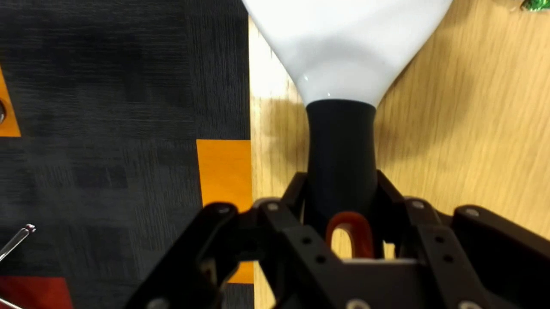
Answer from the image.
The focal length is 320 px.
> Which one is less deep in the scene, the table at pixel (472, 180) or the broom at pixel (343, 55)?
The broom.
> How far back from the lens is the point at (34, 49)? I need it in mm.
Around 1004 millimetres.
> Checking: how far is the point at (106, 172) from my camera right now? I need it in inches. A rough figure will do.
Around 45 inches.
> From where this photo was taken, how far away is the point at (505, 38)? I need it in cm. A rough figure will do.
Around 24 centimetres.
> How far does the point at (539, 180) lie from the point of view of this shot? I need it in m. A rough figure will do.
Around 0.28 metres.
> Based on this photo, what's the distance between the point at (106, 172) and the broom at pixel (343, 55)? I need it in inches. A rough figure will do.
Around 47 inches.
